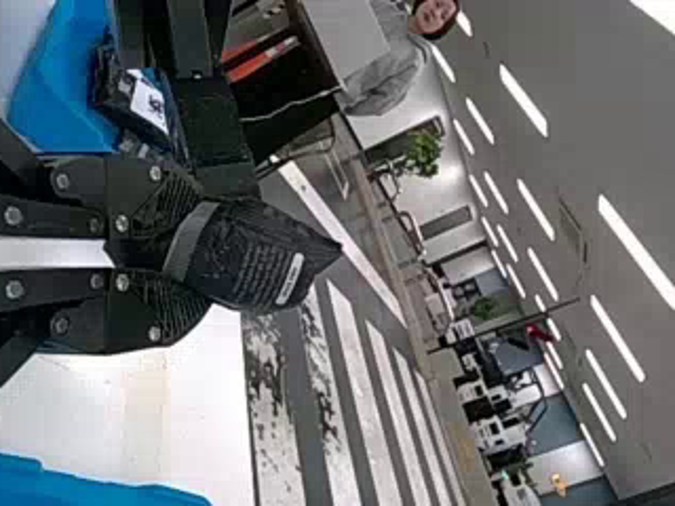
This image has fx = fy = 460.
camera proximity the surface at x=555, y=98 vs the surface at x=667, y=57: the surface at x=667, y=57
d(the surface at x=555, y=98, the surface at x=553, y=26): 0.8 meters
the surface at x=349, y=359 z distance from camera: 3.8 meters
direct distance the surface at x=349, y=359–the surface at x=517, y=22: 4.1 meters
